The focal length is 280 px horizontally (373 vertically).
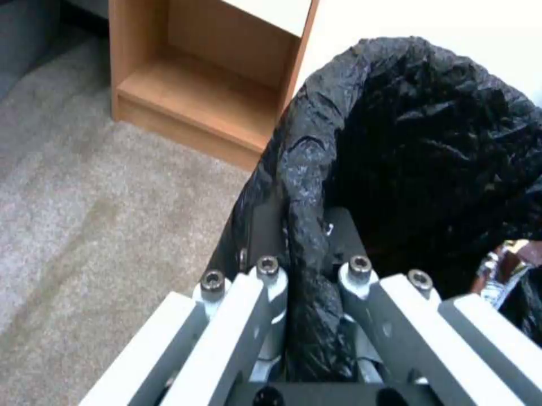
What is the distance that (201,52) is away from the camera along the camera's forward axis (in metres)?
0.868

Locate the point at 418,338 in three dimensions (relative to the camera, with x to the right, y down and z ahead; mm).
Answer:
(31, 21, 57)

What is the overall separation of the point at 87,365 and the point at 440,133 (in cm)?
43.7

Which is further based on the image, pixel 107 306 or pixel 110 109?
pixel 110 109

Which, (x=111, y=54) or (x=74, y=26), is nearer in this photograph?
(x=111, y=54)

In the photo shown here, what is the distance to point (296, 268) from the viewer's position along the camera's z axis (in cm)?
8.1

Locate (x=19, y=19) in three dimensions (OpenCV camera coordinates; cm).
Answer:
(-54.6, -29.9, 59.5)

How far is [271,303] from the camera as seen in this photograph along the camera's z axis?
7.6 cm

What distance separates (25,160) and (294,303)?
25.13 inches

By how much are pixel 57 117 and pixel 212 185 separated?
35.6 cm

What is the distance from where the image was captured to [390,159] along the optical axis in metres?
0.199

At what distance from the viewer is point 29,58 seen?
0.654 meters

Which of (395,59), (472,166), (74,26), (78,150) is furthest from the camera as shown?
(74,26)

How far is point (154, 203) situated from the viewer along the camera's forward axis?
54.8 centimetres

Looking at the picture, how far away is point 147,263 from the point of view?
46.6 centimetres

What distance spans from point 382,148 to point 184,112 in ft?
1.827

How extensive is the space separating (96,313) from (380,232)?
394 mm

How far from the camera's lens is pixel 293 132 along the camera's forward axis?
10.4 cm

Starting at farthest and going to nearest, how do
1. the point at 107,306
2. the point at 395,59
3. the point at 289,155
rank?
the point at 107,306
the point at 395,59
the point at 289,155

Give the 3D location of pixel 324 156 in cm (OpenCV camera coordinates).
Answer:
(1.9, -1.3, 10.1)

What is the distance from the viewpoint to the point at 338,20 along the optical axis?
1.969 feet

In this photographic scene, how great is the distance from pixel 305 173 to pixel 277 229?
1.8 centimetres

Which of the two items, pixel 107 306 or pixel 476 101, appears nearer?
pixel 476 101
